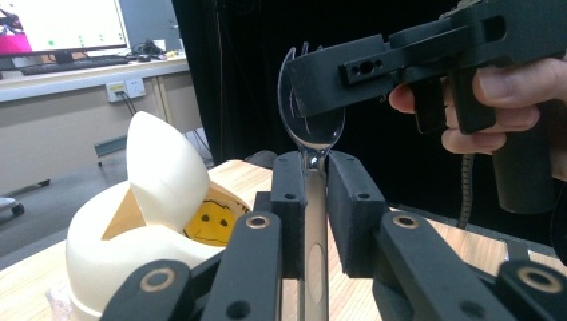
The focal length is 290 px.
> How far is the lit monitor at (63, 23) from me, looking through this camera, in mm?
It's about 1391 mm away.
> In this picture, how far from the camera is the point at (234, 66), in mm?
I'd say 1370 mm.
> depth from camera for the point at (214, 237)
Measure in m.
Approximately 0.260 m.
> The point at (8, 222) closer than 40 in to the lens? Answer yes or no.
no
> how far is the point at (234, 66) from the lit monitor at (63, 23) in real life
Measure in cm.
Around 86.0 cm.
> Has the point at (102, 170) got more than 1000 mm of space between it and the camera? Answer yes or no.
yes
